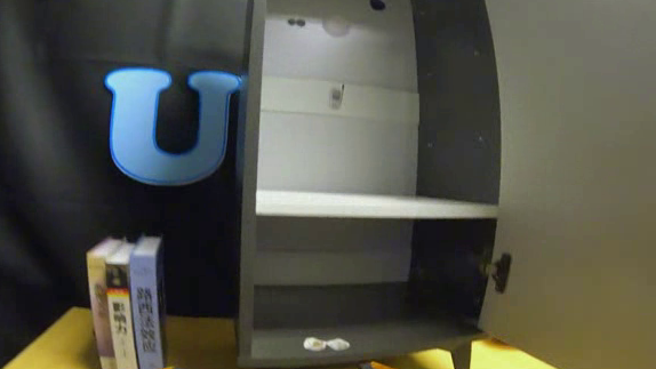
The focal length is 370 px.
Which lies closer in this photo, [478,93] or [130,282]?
[130,282]

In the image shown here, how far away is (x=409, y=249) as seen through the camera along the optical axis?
2.300 ft

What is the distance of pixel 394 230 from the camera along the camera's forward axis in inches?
27.23

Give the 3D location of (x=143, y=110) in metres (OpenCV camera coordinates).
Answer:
(-0.393, -0.188, 0.702)

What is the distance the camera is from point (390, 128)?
27.23 inches

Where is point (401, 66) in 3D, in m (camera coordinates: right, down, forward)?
(0.157, -0.272, 0.706)

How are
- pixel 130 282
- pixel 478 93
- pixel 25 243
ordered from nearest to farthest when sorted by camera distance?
pixel 130 282 < pixel 478 93 < pixel 25 243

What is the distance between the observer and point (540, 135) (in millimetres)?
399

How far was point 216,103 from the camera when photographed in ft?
2.484

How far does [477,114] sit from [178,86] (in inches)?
23.96

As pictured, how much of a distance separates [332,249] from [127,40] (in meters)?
0.694

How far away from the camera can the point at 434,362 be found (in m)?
0.574

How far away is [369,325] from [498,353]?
339mm

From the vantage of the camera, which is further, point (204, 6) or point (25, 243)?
point (204, 6)

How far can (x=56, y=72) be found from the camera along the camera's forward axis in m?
0.629

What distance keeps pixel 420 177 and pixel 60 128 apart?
777mm

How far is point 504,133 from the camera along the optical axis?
0.466m
